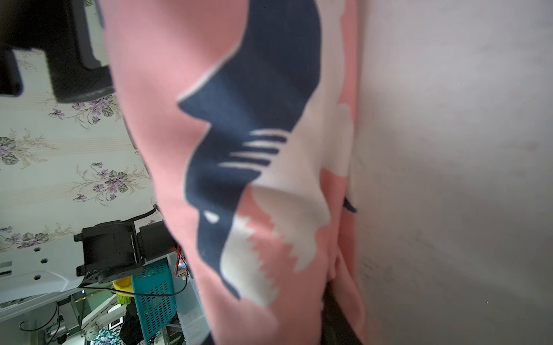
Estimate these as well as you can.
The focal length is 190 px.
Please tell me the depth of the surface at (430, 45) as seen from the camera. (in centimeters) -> That's 4.7 cm.
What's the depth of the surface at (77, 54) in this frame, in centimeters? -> It's roughly 8.4 cm from the lens.
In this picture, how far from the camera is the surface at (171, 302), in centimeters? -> 71.6 cm or so.
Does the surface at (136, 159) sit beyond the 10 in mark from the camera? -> Yes
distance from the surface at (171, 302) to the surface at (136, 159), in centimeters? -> They're about 50.4 cm apart.
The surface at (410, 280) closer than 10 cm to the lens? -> Yes
